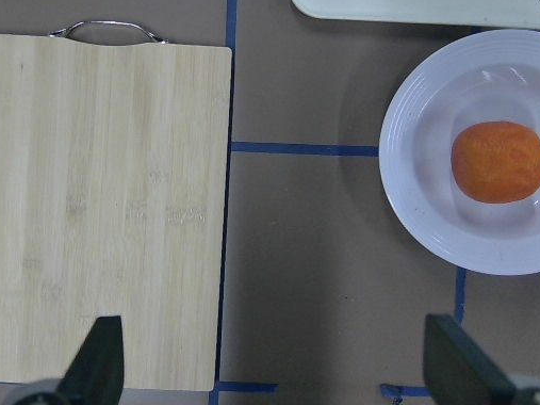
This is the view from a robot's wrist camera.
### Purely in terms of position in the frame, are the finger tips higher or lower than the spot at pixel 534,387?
The finger tips are higher in the frame.

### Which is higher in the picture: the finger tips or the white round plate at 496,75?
The white round plate at 496,75 is higher in the picture.

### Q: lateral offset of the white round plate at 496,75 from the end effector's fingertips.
About 0.238 m right.

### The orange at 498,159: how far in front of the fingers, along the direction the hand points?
Close to 0.276 m.

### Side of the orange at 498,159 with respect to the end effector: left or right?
For the orange at 498,159, it's right.

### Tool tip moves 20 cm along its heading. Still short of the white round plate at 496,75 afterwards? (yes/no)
yes

